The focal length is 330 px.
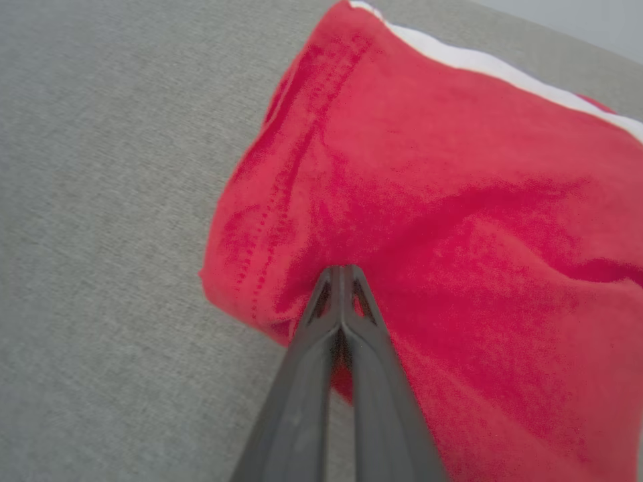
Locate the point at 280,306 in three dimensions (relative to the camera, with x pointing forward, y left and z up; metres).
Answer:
(0.109, 0.014, -0.022)

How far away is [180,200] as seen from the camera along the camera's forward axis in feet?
0.498

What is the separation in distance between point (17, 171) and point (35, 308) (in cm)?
7.1

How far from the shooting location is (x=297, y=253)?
0.116 m

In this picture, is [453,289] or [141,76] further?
[141,76]

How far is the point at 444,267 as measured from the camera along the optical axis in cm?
12.3

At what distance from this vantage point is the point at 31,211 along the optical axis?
0.153 metres

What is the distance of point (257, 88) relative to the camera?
0.182 meters

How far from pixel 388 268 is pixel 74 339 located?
0.410 ft

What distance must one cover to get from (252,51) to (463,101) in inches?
4.86

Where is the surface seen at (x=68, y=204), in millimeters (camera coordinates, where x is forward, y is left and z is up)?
(153, 112, 16)

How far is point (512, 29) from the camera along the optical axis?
0.719 ft

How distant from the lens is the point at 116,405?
11.9cm

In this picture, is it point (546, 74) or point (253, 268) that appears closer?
point (253, 268)

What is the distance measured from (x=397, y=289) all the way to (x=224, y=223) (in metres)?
0.070

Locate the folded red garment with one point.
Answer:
(459, 201)

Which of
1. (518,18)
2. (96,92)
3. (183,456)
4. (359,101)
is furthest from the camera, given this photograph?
(518,18)

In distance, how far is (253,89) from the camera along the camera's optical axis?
18.1 centimetres
